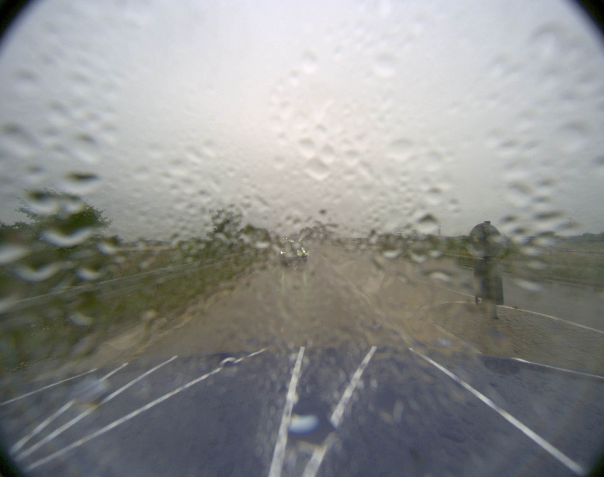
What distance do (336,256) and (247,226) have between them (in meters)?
10.5

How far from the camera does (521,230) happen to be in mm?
12075

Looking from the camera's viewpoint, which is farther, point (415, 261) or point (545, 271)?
point (415, 261)

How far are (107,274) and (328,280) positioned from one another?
31.9 feet

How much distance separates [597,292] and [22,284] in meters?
19.2

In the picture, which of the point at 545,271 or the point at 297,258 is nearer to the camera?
the point at 545,271

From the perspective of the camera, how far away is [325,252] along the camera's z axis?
21.2 meters

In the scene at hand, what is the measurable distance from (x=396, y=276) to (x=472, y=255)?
18.5 feet

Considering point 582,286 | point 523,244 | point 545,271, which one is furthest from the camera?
point 523,244

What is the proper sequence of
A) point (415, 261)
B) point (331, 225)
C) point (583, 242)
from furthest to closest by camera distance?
1. point (331, 225)
2. point (415, 261)
3. point (583, 242)

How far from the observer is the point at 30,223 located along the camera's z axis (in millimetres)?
7465

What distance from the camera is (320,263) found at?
13345 millimetres

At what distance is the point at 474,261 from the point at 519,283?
801cm

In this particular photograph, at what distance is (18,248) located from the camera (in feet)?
22.6

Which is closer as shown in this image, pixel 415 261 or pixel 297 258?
pixel 297 258

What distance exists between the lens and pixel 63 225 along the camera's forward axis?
8119mm

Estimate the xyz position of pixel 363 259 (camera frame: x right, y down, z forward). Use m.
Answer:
(4.58, 1.53, 15.70)

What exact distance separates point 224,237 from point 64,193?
14.6 m

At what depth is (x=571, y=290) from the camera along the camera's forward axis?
704 centimetres

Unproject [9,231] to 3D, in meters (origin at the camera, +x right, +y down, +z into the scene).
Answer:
(-9.78, -0.23, 7.16)

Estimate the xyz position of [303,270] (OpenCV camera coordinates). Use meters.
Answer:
(0.07, 1.67, 11.16)

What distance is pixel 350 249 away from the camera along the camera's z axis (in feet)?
86.0

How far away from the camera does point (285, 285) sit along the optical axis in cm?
765
